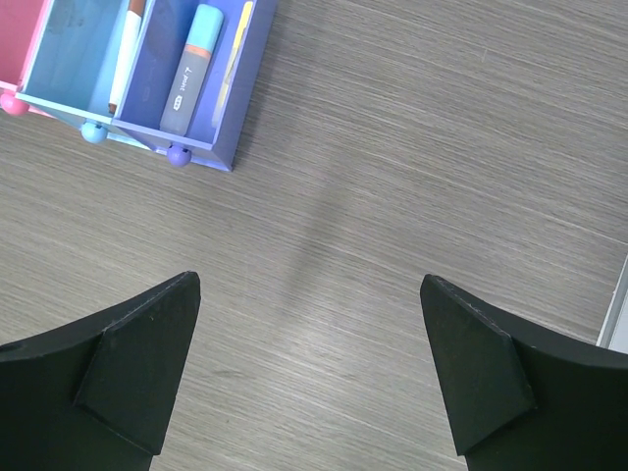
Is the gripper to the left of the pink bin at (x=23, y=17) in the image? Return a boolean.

False

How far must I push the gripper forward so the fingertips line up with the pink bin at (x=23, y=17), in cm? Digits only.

28.6

